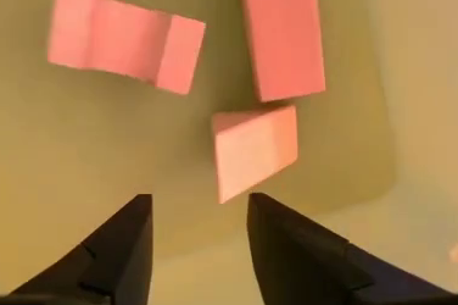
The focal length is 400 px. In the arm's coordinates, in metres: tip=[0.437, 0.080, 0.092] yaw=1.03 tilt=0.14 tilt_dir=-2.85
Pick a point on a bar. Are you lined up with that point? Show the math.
Bar: at (283, 23)
Going straight down, the gripper lands at: (213, 156)
Offset right in the image ≈ 0.029 m
Offset up in the image ≈ 0.053 m
Image right, in the arm's axes = (cos(yaw), sin(yaw)) = (cos(1.03), sin(1.03)) = (0.515, 0.857)
Image up, in the arm's axes = (-sin(yaw), cos(yaw)) = (-0.857, 0.515)
Move = offset right × image right + offset up × image up = 0.029 × (0.515, 0.857) + 0.053 × (-0.857, 0.515) = (-0.030, 0.052) m
Target = tip + move = (0.437, 0.080) + (-0.030, 0.052) = (0.407, 0.132) m
Distance to move = √((-0.030)² + 0.052²) = 0.060 m
Lined up (within 0.02 m)? 0.060 ≥ 0.02, so no
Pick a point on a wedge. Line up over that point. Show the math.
Wedge: at (255, 150)
Going straight down, the gripper lands at: (213, 156)
Offset right in the image ≈ 0.018 m
Offset up in the image ≈ -0.001 m
Image right, in the arm's axes = (cos(yaw), sin(yaw)) = (cos(1.03), sin(1.03)) = (0.515, 0.857)
Image up, in the arm's axes = (-sin(yaw), cos(yaw)) = (-0.857, 0.515)
Move = offset right × image right + offset up × image up = 0.018 × (0.515, 0.857) + (-0.001) × (-0.857, 0.515) = (0.010, 0.015) m
Target = tip + move = (0.437, 0.080) + (0.010, 0.015) = (0.447, 0.095) m
Distance to move = √(0.010² + 0.015²) = 0.018 m
Already lined up (within 0.02 m)? 0.018 < 0.02, so yes
